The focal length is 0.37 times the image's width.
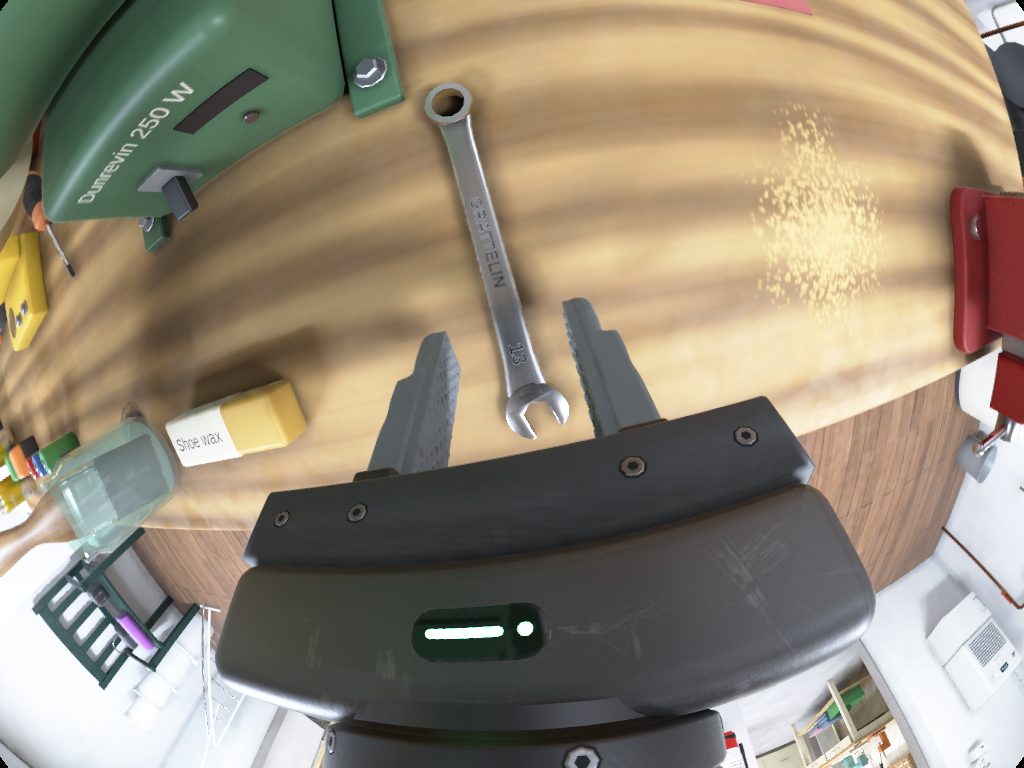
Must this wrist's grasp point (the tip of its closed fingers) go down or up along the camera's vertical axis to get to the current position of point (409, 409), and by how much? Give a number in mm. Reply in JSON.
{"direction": "down", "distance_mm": 26}

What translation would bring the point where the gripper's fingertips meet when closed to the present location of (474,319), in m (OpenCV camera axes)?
(-0.016, -0.011, 0.022)

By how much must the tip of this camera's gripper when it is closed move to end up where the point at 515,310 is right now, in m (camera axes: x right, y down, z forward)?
(0.003, -0.013, 0.014)

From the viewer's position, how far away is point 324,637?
0.044 metres

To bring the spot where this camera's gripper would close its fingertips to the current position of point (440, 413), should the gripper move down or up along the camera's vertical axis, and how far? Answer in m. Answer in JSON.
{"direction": "down", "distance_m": 0.028}

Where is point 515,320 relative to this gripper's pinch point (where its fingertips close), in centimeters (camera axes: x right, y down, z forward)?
(0.3, -0.9, 1.5)

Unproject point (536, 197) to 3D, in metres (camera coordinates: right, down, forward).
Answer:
(0.011, -0.082, 0.154)

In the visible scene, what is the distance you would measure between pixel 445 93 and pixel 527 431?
165 mm

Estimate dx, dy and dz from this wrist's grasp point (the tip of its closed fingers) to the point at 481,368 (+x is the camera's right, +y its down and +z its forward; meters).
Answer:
(-0.013, 0.012, 0.029)

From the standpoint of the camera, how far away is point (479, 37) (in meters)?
0.127

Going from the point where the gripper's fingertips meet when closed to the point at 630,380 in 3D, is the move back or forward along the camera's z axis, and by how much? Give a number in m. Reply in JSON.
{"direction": "back", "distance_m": 0.057}

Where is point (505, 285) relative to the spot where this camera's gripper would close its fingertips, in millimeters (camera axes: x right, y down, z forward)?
(-2, -24, 10)

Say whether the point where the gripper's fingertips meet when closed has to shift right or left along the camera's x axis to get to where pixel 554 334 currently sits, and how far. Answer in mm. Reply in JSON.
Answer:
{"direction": "right", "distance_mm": 21}

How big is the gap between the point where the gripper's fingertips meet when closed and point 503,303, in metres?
0.021

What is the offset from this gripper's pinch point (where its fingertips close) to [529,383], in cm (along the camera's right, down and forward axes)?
(0.9, 1.9, 2.5)

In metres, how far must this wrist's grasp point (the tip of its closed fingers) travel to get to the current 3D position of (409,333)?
0.054

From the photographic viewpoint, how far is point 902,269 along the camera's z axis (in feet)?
0.469

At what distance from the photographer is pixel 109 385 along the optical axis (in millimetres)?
204
